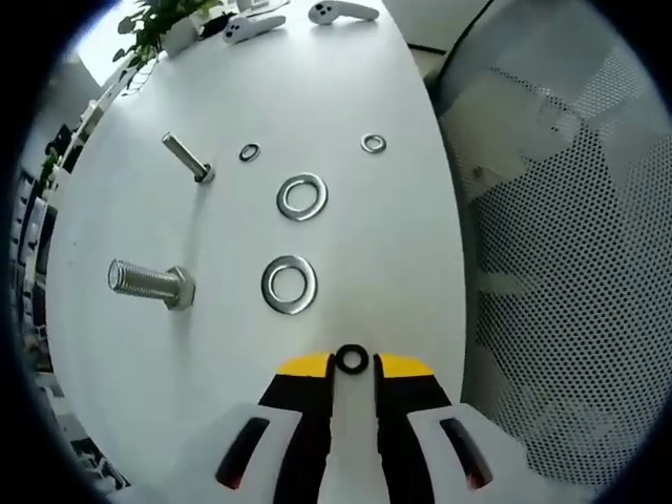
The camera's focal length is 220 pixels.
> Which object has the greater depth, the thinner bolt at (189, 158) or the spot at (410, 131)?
the spot at (410, 131)
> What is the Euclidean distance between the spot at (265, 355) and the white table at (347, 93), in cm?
23.1 cm
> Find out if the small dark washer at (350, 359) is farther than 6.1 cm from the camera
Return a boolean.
true
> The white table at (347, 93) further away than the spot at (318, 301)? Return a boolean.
true
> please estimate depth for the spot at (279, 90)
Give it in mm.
180 mm
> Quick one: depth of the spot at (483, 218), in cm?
14.7 cm
